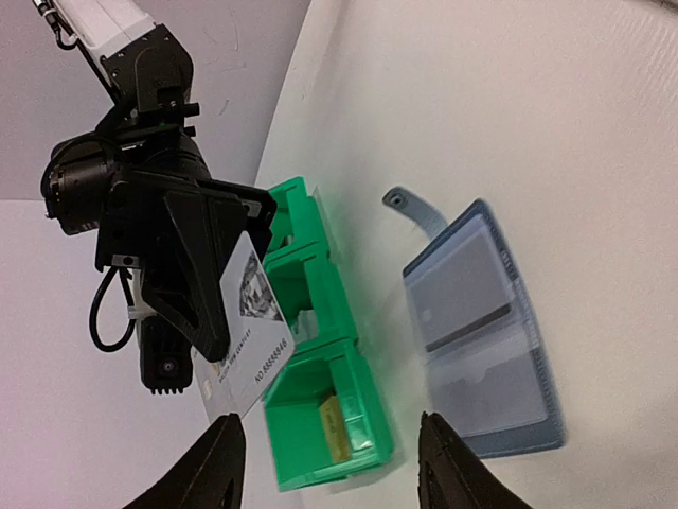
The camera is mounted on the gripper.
What's the camera's distance to the spot at pixel column 104, row 152 (centimeters)? Roughly is fine. Digits only. -> 20
Which object, the spot at pixel column 86, row 368 or the spot at pixel column 396, row 321, has more distance to the camera? -> spot at pixel column 86, row 368
How far do you reckon the spot at pixel column 170, row 382 is from the spot at pixel column 336, row 275 (centimeters)? Roughly is fine. Digits only. -> 22
What distance is the spot at pixel column 569, row 226 from the camera at (centimeters)? Roughly is fine. Digits only. -> 16
Distance from the spot at pixel column 569, row 226 to the spot at pixel column 104, row 152 (centimeters)? Roughly is fine. Digits only. -> 28
I want to know how far the spot at pixel column 336, row 275 is from the camera. [centimeters] Roughly is fine. Digits only. -> 40
How far does the spot at pixel column 170, row 382 lie from the point of view of this shot (centimeters)? Roughly is fine. Digits only. -> 22
Is the spot at pixel column 305, row 448 more distant from the camera than 20 cm? -> Yes.
